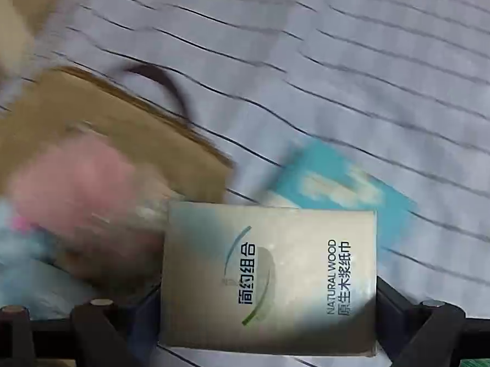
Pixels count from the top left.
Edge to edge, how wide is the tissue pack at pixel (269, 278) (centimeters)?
~4.3 cm
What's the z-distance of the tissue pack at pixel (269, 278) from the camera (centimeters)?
~11.5 cm
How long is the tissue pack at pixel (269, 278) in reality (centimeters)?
~6.3 cm
